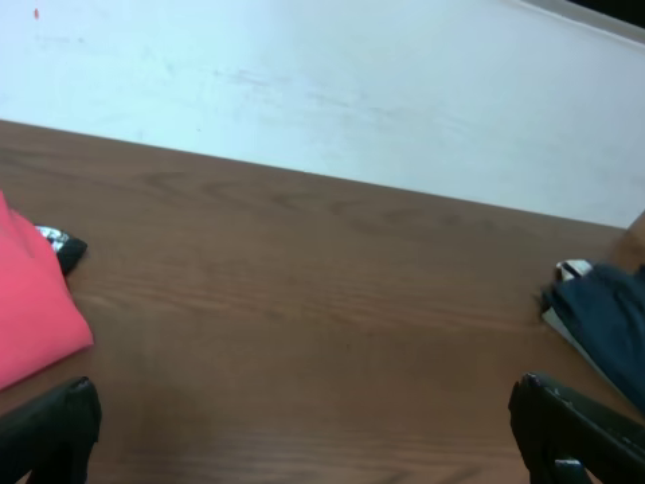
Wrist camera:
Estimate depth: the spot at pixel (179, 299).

489 millimetres.

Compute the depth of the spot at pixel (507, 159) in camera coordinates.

870 millimetres.

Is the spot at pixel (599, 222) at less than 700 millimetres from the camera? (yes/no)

No.

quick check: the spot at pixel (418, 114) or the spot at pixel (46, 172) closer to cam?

The spot at pixel (46, 172).

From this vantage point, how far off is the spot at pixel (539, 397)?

87 millimetres.

